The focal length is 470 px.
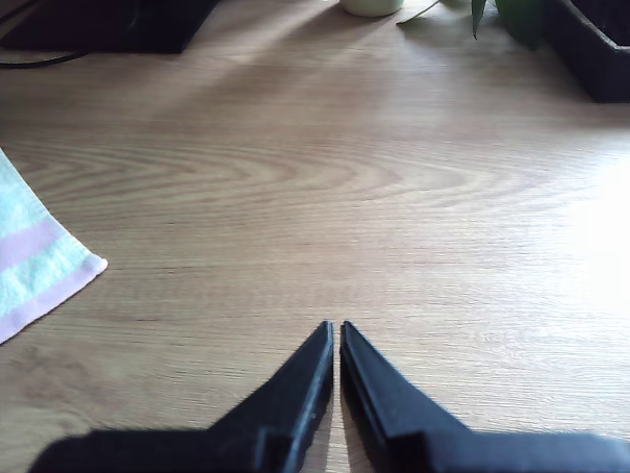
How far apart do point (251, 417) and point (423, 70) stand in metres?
0.307

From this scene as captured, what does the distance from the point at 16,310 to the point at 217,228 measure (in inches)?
3.91

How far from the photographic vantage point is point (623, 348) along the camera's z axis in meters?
0.194

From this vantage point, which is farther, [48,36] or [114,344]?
[48,36]

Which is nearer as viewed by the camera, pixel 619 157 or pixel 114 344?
pixel 114 344

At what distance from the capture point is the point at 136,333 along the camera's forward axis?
0.214 meters

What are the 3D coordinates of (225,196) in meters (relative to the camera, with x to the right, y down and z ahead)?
(-0.050, -0.022, 0.265)

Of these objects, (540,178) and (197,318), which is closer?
(197,318)

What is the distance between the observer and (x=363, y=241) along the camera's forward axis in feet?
0.783

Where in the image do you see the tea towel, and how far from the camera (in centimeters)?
[25,262], 24.4 centimeters

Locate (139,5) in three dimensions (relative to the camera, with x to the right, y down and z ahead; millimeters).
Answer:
(-157, -206, 427)

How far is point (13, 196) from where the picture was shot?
276 mm

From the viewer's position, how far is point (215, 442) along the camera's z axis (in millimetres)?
56

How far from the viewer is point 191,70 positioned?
350 mm

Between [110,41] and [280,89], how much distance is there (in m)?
0.167

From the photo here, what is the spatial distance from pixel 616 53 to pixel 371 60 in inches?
6.25

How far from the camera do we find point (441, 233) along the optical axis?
239 mm

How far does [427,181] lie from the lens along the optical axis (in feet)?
0.863
